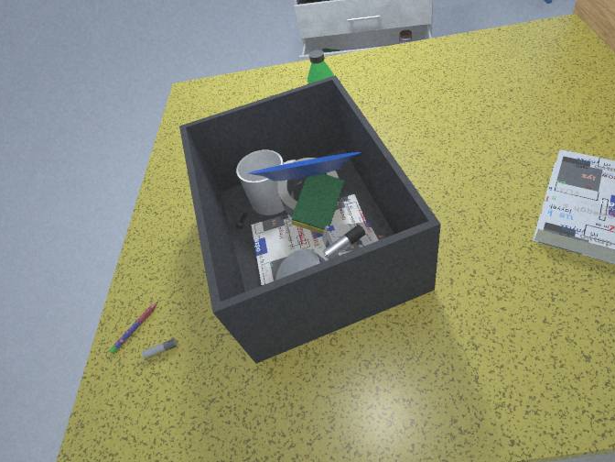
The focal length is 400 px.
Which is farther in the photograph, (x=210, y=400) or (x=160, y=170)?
(x=160, y=170)

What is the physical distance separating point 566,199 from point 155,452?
738 mm

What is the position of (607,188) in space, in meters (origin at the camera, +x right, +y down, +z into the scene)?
(0.509, -0.073, 0.640)

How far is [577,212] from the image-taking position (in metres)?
0.624

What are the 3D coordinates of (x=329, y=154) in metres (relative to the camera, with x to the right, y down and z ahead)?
(0.048, -0.166, 0.876)

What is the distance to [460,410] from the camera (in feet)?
1.697

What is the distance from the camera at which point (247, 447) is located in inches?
21.63

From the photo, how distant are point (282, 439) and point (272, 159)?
19.13 inches

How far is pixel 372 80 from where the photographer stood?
3.359 ft

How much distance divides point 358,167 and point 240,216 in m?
0.254

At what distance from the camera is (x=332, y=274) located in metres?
0.508

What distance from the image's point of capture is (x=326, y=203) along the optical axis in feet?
2.171

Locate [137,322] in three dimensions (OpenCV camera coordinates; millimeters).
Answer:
(-279, 151, 700)

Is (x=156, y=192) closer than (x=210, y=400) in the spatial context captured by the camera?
No

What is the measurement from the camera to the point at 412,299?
0.629 m

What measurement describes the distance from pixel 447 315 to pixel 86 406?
55.9 centimetres

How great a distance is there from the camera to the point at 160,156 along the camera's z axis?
3.248 ft

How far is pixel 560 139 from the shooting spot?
2.536ft

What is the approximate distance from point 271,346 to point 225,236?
0.217 meters

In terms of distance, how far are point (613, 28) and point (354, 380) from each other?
1.022 meters
